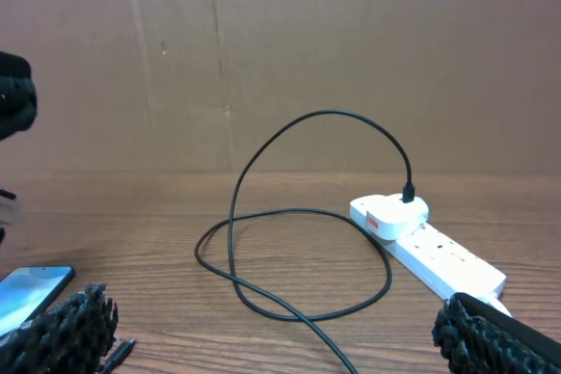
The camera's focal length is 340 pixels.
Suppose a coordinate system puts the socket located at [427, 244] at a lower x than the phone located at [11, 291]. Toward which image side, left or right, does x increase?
left

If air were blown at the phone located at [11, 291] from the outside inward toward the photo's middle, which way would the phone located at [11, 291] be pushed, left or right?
right

